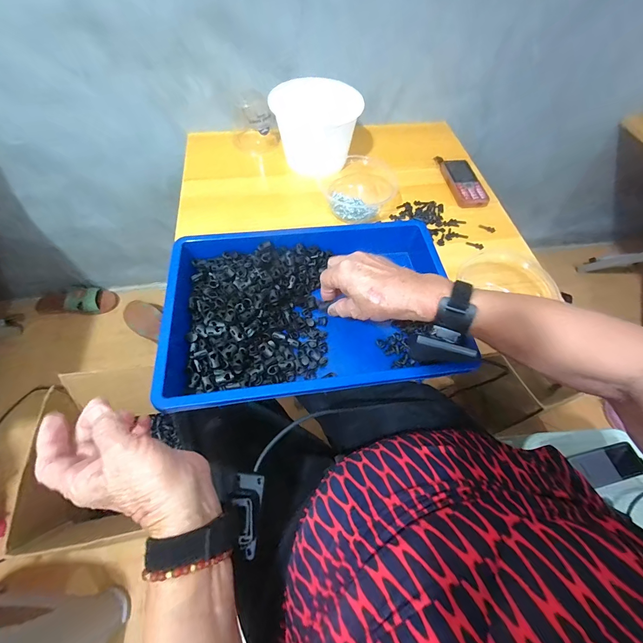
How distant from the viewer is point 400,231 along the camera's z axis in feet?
1.654

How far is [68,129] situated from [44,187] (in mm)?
179

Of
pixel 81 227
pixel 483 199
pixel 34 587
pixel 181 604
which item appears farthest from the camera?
pixel 81 227

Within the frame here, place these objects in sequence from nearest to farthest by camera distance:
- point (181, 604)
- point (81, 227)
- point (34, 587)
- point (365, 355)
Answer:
point (181, 604), point (365, 355), point (34, 587), point (81, 227)

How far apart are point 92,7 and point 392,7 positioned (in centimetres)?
50.4

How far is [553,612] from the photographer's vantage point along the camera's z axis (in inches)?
7.34

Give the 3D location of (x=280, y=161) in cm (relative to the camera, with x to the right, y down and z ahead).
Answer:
(-8.7, -35.1, 70.4)

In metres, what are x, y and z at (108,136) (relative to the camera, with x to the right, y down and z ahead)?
(-0.455, -0.399, 0.707)

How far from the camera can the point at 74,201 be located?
32.56 inches

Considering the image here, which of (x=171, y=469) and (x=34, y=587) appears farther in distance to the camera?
(x=34, y=587)

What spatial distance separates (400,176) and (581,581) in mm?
629

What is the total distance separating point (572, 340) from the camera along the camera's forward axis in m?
0.276

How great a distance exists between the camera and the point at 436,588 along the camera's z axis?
22.3 centimetres

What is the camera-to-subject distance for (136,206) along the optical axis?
2.889 feet

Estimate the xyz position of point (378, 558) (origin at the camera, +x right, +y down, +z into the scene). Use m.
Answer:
(0.046, 0.187, 0.260)

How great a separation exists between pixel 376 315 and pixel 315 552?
9.51 inches

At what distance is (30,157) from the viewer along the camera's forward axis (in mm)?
716

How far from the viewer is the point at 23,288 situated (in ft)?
3.386

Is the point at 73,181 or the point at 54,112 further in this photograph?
the point at 73,181

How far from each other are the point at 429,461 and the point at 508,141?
3.022 ft

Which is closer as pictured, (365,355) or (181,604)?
(181,604)

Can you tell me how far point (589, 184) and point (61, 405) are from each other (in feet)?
5.271

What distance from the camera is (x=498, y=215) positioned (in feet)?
1.924
